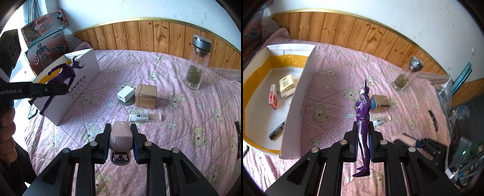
measured depth of the point at 126,106 - 0.258m
measured depth of the white charger located at 125,94 - 0.247m
measured depth of the gold tin located at 145,95 - 0.214m
measured depth of the pink stapler located at 121,135 - 0.086m
measured depth of the point at 125,160 - 0.083m
measured depth of the point at 103,54 - 0.582m
est. distance the gold tin located at 145,95 to the point at 126,106 - 0.068m
